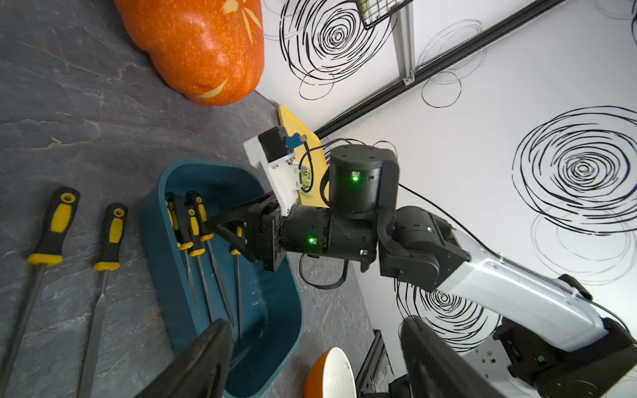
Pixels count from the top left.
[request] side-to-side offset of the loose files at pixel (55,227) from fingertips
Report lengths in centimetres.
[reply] About 20.9 cm to the left, I think.
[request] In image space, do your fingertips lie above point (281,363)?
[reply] Yes.
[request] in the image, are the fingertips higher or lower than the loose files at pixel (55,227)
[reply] The fingertips are lower in the image.
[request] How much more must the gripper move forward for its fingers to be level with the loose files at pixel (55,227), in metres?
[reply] 0.087 m more.
